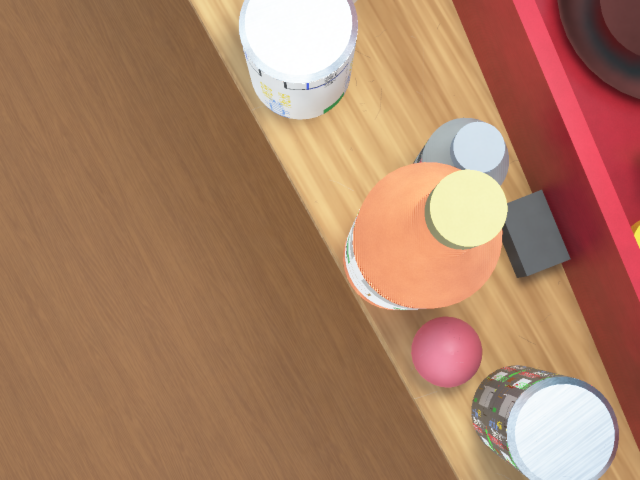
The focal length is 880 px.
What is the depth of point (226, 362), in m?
1.378
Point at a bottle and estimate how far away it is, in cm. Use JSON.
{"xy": [425, 237], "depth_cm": 37.4}
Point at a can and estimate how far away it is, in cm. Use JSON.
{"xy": [546, 423], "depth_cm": 51.0}
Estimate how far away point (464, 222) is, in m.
0.339
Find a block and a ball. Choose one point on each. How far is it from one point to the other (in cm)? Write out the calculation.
Block: at (532, 236), depth ~ 61.1 cm
Ball: at (446, 351), depth ~ 58.5 cm
Gap across the image ~ 10.0 cm
Depth gap = 61.1 - 58.5 = 2.6 cm
Straight-line distance = sqrt(gap across the image**2 + depth gap**2) = sqrt(10.0**2 + 2.6**2) = 10.3 cm
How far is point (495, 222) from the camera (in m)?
0.339
